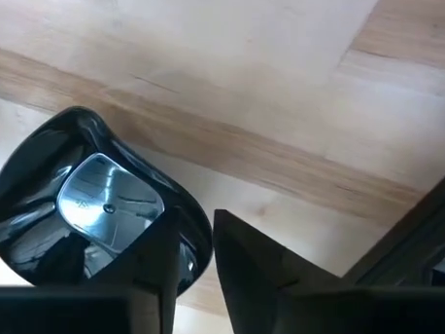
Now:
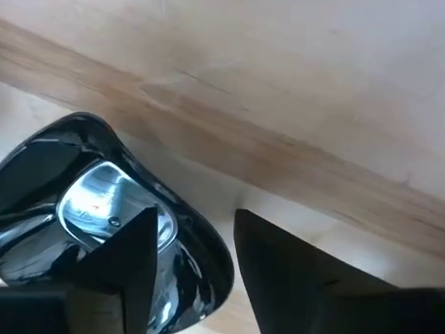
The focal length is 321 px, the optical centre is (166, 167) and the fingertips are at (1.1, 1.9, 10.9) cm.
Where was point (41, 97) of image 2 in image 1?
[24, 106]
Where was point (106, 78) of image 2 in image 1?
[77, 86]
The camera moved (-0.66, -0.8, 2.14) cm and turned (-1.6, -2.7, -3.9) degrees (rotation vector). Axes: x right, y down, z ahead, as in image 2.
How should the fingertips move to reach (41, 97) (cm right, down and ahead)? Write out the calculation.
Same point in image 1: (24, 106)
Lens distortion: small
Without the rotation = (24, 106) rotated by (1.6, 2.7, 3.9) degrees = (46, 89)
Shift in y = 89 - 97 = -8 px, too small to triangulate
Depth by eye ≈ 10.1 cm
Right of the camera = (x - centre x) · depth / focal length = (41 - 166) · 10.1 / 321 = -3.9 cm
Down from the camera = (y - centre y) · depth / focal length = (97 - 167) · 10.1 / 321 = -2.2 cm
From the fingertips = (right, down, depth) - fingertips = (-3.9, -2.2, 10.1) - (1.1, 1.9, 10.9) = (-5.0, -4.1, -0.8) cm
If I closed now, would that point be between the fingertips? no
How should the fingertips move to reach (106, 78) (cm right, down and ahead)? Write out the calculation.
Same point in image 1: (77, 86)
Lens distortion: small
Without the rotation = (77, 86) rotated by (1.6, 2.7, 3.9) degrees = (98, 72)
Shift in x = 98 - 106 = -8 px, too small to triangulate
Depth by eye ≈ 9.3 cm
Right of the camera = (x - centre x) · depth / focal length = (106 - 166) · 9.3 / 321 = -1.7 cm
Down from the camera = (y - centre y) · depth / focal length = (78 - 167) · 9.3 / 321 = -2.6 cm
From the fingertips = (right, down, depth) - fingertips = (-1.7, -2.6, 9.3) - (1.1, 1.9, 10.9) = (-2.8, -4.5, -1.6) cm
If I closed now, would that point be between the fingertips? no
